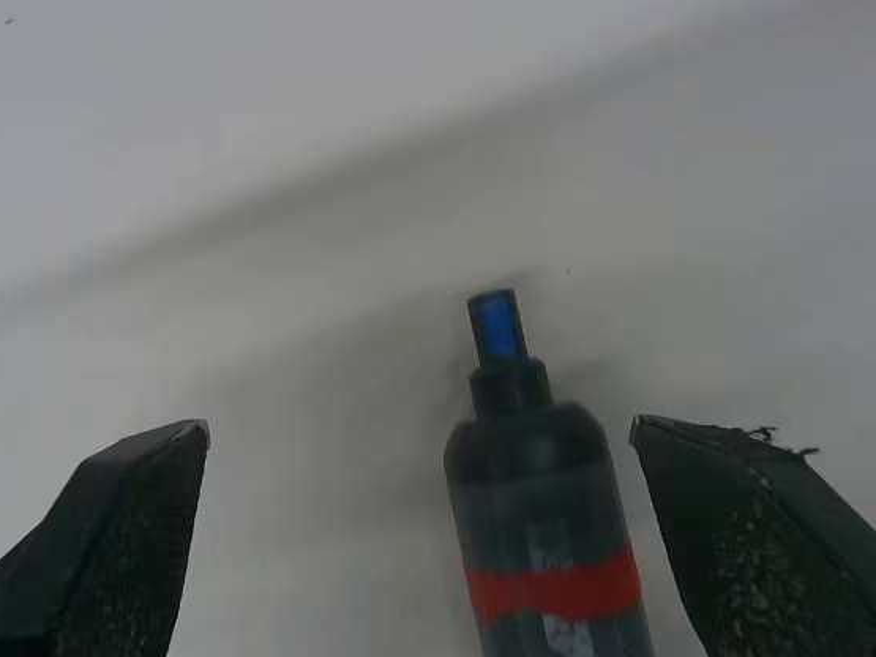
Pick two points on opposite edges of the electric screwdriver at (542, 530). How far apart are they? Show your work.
Real size ~ 3.5 cm
Opposite edges: (460, 548), (622, 514)
Apparent size = sqrt((622 - 460)**2 + (548 - 514)**2) = 166 px
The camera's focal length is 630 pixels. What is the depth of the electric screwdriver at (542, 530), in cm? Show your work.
Depth = focal length * real size / apparent size = 630 * 3.5 / 166 = 13.3 cm
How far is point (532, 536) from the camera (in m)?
0.124
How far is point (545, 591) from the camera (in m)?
0.123
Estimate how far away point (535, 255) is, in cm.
15.5
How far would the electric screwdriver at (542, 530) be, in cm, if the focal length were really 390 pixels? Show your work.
Depth = focal length * real size / apparent size = 390 * 3.5 / 166 = 8.2 cm
